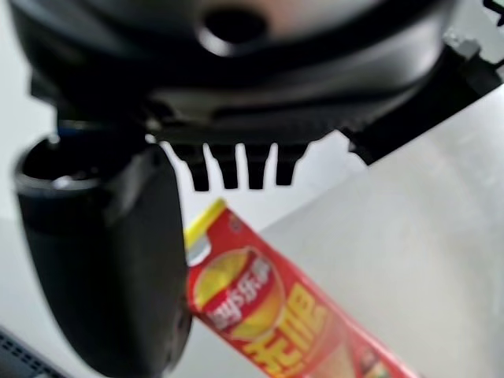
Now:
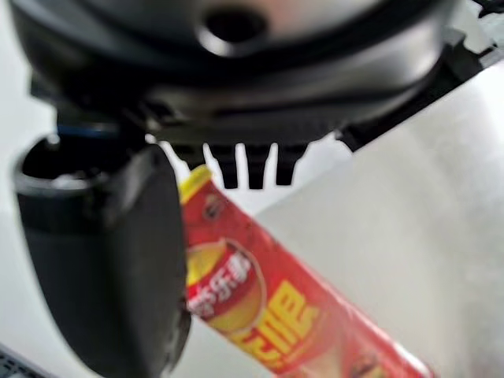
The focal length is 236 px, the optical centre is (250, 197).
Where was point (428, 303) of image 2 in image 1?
[438, 309]
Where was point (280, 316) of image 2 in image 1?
[298, 313]
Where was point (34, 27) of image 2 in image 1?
on the gripper
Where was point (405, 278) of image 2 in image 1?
[416, 285]
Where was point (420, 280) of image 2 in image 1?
[430, 287]
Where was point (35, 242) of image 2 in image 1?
on the gripper
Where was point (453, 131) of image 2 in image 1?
[463, 144]
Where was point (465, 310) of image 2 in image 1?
[471, 315]
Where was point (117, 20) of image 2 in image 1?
on the gripper
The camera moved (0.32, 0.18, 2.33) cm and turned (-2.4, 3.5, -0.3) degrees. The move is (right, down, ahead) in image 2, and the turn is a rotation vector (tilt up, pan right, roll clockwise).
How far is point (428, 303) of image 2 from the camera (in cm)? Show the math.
Same point in image 1: (438, 309)
Lens distortion: small
Corrected for the turn = (438, 309) rotated by (2.4, -3.5, 0.3) degrees = (412, 293)
Disparity in x = 412 - 428 = -16 px
Pixels from centre = 412 - 250 = 162 px
Depth = (focal length * move right - pixels from centre * move ahead) / disparity = (236 * 0.32 - 162 * 2.33) / (-16) = (75.52 - 377.46) / (-16) = -301.94 / (-16) = 18.9 cm
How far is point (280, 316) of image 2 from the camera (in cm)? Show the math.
Same point in image 1: (298, 313)
Lens distortion: small
Corrected for the turn = (298, 313) rotated by (2.4, -3.5, 0.3) degrees = (282, 300)
Disparity in y = 300 - 316 = -16 px
Pixels from centre = 300 - 197 = 103 px
Depth = (focal length * move down - pixels from centre * move ahead) / disparity = (236 * 0.18 - 103 * 2.33) / (-16) = (42.48 - 239.99) / (-16) = -197.51 / (-16) = 12.3 cm
